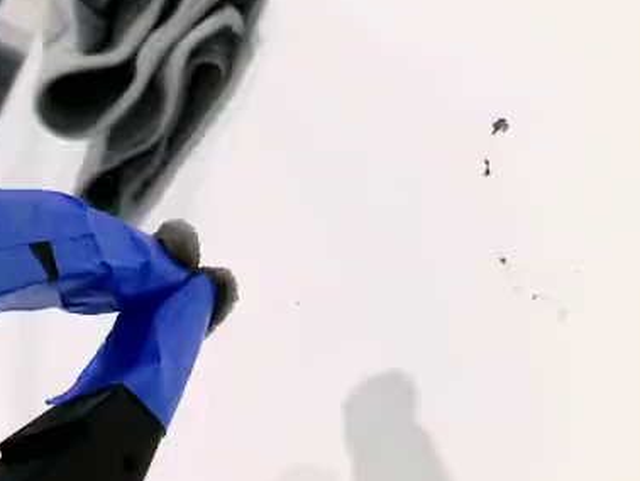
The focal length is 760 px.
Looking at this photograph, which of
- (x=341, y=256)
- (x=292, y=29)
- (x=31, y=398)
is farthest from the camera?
(x=31, y=398)

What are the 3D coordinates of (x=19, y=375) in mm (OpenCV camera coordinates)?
(-151, 68, 380)

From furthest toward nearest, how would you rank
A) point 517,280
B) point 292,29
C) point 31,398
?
point 31,398 → point 292,29 → point 517,280

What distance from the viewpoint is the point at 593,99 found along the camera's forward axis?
144 mm

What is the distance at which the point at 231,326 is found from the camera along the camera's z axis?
223mm

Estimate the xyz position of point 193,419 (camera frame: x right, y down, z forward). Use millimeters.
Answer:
(-37, 52, 224)

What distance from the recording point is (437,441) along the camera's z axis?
5.86 inches

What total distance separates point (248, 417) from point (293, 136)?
8.3cm

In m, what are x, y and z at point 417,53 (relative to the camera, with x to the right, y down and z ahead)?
(0.024, -0.047, 0.190)

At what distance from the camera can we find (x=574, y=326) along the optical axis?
13.3cm

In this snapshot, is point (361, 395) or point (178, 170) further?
point (178, 170)

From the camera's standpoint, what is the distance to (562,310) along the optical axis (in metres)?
0.136

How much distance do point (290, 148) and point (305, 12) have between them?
52mm

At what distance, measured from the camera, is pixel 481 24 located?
17.4 centimetres

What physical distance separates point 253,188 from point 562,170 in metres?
0.114

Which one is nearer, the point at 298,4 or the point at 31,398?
the point at 298,4

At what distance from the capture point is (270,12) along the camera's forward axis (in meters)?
0.271

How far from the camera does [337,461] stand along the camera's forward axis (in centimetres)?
16.9

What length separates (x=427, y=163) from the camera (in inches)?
6.90

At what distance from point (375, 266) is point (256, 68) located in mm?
115

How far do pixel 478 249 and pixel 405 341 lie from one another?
0.025 metres

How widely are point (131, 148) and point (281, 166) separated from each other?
0.377 ft

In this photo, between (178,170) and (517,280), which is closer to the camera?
(517,280)
